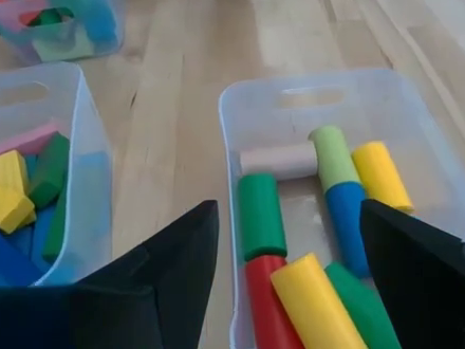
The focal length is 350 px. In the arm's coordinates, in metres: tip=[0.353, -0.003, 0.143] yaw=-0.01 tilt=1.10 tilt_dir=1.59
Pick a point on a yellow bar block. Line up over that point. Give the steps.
Yellow bar block: at (329, 333)
Going straight down, the gripper lands at: (287, 333)
Offset right in the picture ≈ 0.022 m
Offset up in the picture ≈ -0.005 m
Picture right, in the arm's axes = (cos(yaw), sin(yaw)) = (cos(-0.01), sin(-0.01)) = (1.000, -0.010)
Picture up, in the arm's axes = (-sin(yaw), cos(yaw)) = (0.010, 1.000)
Move = offset right × picture right + offset up × picture up = 0.022 × (1.000, -0.010) + (-0.005) × (0.010, 1.000) = (0.022, -0.005) m
Target = tip + move = (0.353, -0.003) + (0.022, -0.005) = (0.375, -0.008) m
Length of the move = √(0.022² + (-0.005)²) = 0.023 m
Lined up already (within 0.02 m)? 0.023 ≥ 0.02, so no
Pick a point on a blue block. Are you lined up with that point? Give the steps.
Blue block: at (345, 196)
Going straight down, the gripper lands at: (287, 333)
Offset right in the picture ≈ 0.046 m
Offset up in the picture ≈ 0.090 m
Picture right, in the arm's axes = (cos(yaw), sin(yaw)) = (cos(-0.01), sin(-0.01)) = (1.000, -0.010)
Picture up, in the arm's axes = (-sin(yaw), cos(yaw)) = (0.010, 1.000)
Move = offset right × picture right + offset up × picture up = 0.046 × (1.000, -0.010) + 0.090 × (0.010, 1.000) = (0.047, 0.090) m
Target = tip + move = (0.353, -0.003) + (0.047, 0.090) = (0.400, 0.087) m
Length of the move = √(0.047² + 0.090²) = 0.102 m
Lined up (within 0.02 m)? 0.102 ≥ 0.02, so no
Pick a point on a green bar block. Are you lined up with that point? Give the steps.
Green bar block: at (262, 233)
Going straight down, the gripper lands at: (287, 333)
Offset right in the picture ≈ -0.013 m
Offset up in the picture ≈ 0.063 m
Picture right, in the arm's axes = (cos(yaw), sin(yaw)) = (cos(-0.01), sin(-0.01)) = (1.000, -0.010)
Picture up, in the arm's axes = (-sin(yaw), cos(yaw)) = (0.010, 1.000)
Move = offset right × picture right + offset up × picture up = -0.013 × (1.000, -0.010) + 0.063 × (0.010, 1.000) = (-0.012, 0.063) m
Target = tip + move = (0.353, -0.003) + (-0.012, 0.063) = (0.341, 0.060) m
Length of the move = √((-0.012)² + 0.063²) = 0.064 m
Lined up (within 0.02 m)? 0.064 ≥ 0.02, so no
